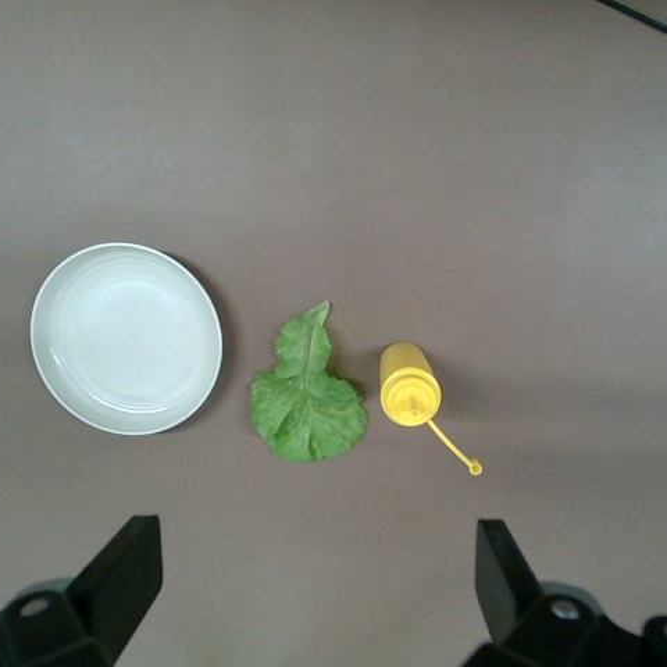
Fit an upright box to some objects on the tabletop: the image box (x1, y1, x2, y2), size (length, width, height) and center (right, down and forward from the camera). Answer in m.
1. yellow squeeze bottle: [381, 342, 482, 475], [0.100, 0.046, 0.155], [0.077, 0.059, 0.484] m
2. green lettuce leaf: [252, 302, 367, 461], [0.151, 0.110, 0.022], [-0.033, 0.061, 0.561] m
3. white plate: [31, 243, 222, 435], [0.193, 0.192, 0.021], [-0.213, 0.008, 0.569] m

